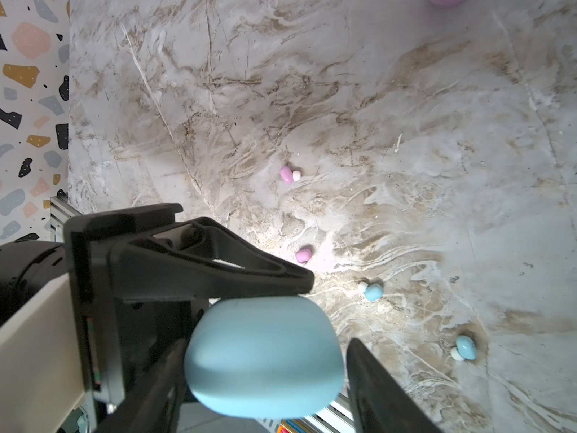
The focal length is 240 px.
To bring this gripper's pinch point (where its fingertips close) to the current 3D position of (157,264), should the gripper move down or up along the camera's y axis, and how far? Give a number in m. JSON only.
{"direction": "up", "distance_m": 0.032}

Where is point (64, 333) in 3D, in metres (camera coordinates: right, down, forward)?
(-0.092, 0.045, 0.091)

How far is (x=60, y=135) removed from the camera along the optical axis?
20.61 inches

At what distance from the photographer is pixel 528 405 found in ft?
0.870

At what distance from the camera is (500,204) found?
245 millimetres

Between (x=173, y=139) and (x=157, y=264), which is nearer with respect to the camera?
(x=157, y=264)

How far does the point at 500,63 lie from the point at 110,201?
0.603 m

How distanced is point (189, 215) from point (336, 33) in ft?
1.018

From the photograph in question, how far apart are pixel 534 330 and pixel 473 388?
8.5 cm

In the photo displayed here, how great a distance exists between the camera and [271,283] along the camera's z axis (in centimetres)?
9.8

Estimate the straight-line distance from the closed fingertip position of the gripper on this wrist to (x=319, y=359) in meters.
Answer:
0.021

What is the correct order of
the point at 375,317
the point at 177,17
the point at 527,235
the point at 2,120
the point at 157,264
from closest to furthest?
1. the point at 157,264
2. the point at 527,235
3. the point at 375,317
4. the point at 177,17
5. the point at 2,120

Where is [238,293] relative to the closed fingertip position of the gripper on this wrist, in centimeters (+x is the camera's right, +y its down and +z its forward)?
(-1.1, -2.1, 0.2)

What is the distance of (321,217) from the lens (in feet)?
1.015

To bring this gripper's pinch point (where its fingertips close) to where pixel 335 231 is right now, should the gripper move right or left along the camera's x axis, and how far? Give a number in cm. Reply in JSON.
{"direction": "right", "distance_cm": 6.6}

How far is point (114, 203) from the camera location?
18.10 inches

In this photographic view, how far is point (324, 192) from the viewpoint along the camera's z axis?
30.3 cm

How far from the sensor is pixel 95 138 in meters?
0.449

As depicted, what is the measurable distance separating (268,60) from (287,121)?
0.246 feet

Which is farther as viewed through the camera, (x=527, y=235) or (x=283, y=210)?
(x=283, y=210)

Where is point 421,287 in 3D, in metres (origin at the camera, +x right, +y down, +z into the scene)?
(0.145, 0.073, 0.282)

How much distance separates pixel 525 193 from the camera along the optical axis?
23.8 centimetres

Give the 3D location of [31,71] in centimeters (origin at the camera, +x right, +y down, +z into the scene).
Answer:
(-52.2, -27.7, 44.3)

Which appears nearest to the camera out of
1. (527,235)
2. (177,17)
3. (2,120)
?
(527,235)

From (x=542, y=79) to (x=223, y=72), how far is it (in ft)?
1.075

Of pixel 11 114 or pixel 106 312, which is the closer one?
pixel 106 312

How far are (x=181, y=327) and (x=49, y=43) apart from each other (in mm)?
663
